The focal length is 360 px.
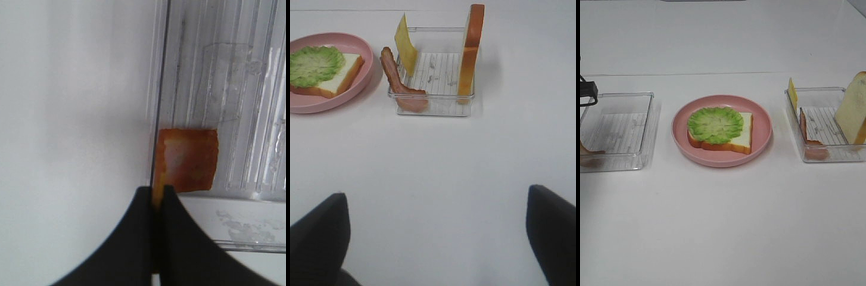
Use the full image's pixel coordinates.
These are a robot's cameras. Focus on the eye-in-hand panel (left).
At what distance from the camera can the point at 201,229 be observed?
0.09 meters

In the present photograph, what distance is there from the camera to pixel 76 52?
19.0 centimetres

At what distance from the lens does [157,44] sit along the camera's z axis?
0.631 ft

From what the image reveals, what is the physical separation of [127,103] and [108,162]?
35mm

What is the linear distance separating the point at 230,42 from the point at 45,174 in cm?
12.5

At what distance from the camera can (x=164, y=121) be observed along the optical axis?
0.20m

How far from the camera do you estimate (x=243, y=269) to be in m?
0.07

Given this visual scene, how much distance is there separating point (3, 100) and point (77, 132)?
4.1 centimetres

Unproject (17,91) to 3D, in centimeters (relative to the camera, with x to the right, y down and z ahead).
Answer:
(-6.5, -2.7, 19.1)

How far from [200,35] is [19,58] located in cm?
9.5

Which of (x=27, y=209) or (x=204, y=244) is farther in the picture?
(x=27, y=209)

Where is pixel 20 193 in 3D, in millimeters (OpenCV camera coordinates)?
(-68, 28, 202)

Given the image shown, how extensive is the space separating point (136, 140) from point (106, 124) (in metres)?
0.02

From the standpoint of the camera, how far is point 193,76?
0.20 meters

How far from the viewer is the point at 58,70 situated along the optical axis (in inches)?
7.52

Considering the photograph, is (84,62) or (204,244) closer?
(204,244)

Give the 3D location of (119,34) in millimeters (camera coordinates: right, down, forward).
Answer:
(-12, -57, 190)

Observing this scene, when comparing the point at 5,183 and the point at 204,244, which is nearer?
the point at 204,244

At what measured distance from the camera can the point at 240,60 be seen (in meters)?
0.20

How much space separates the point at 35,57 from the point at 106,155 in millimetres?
63

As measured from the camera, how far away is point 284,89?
0.20 m
